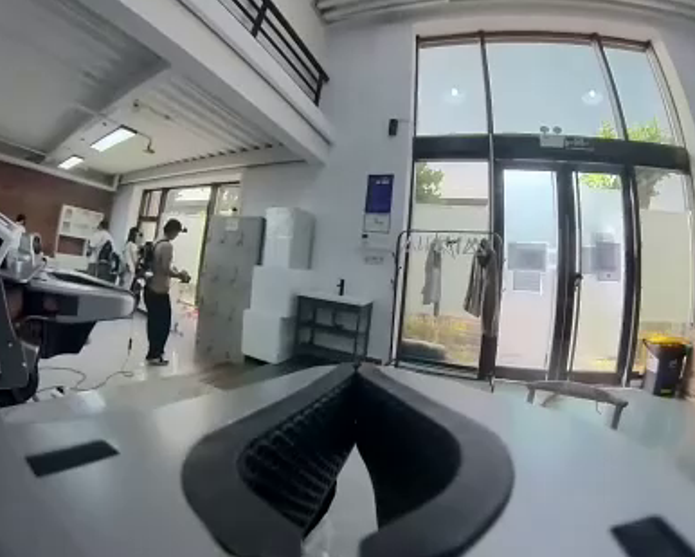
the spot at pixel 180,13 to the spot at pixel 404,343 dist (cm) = 333.1
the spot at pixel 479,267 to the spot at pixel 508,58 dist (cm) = 262.9
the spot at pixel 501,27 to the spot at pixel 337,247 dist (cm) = 348.9
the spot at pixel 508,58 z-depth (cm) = 232.2
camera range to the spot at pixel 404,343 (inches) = 112.1
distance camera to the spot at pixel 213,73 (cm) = 145.3
